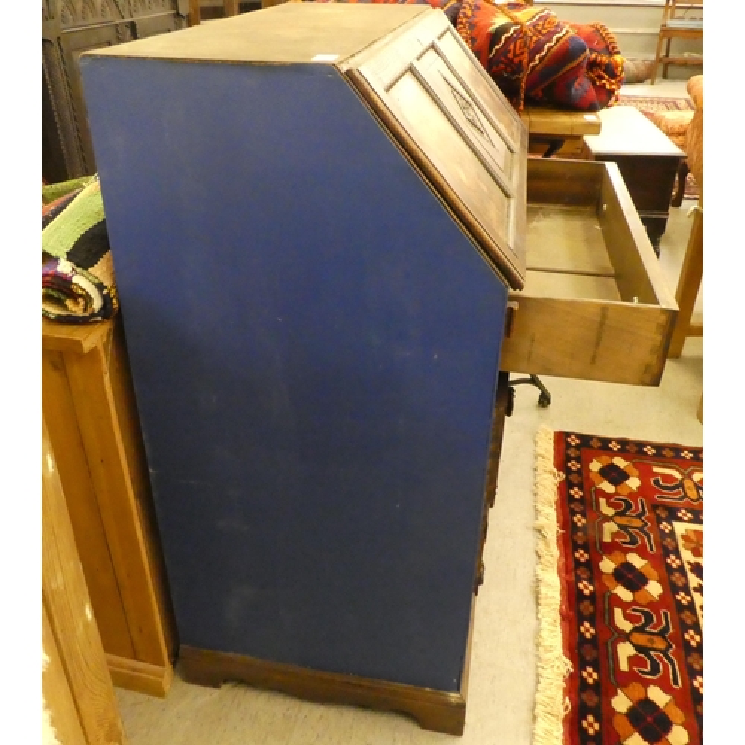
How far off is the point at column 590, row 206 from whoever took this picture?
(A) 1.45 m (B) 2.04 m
(B) 2.04 m
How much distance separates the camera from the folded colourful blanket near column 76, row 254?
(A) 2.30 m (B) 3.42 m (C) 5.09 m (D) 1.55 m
(D) 1.55 m
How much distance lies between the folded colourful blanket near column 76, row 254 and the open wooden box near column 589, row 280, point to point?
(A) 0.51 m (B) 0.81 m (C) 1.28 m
(B) 0.81 m
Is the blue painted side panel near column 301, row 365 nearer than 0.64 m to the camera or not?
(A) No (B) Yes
(A) No
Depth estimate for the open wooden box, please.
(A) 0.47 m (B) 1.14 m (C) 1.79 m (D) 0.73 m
(C) 1.79 m
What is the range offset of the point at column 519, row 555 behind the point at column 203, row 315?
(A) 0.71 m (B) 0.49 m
(A) 0.71 m
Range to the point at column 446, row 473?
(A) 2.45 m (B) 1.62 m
(B) 1.62 m
